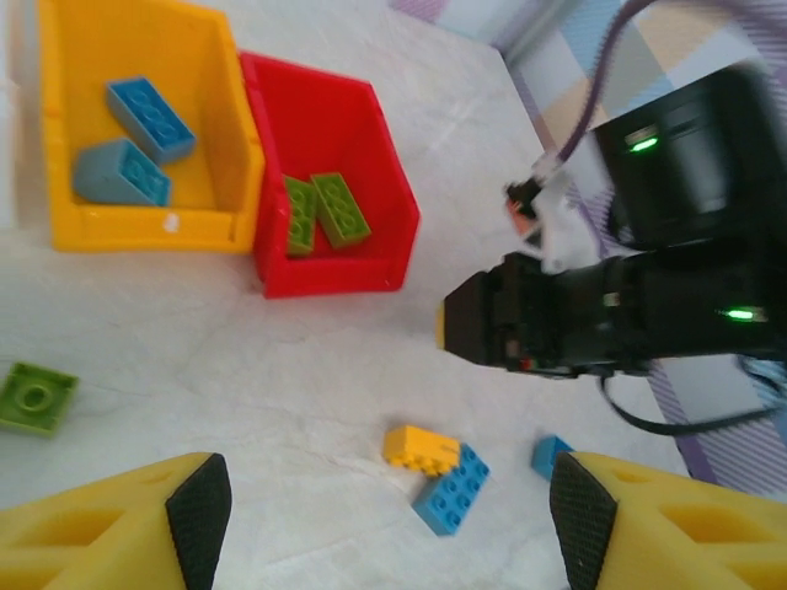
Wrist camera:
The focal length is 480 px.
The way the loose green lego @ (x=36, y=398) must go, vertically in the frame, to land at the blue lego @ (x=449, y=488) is down.
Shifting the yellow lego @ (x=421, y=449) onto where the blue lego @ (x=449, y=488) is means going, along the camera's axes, 2.1 centimeters to the right, 3.1 centimeters down and 0.7 centimeters forward.
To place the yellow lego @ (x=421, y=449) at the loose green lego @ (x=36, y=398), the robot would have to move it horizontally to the left in the image.
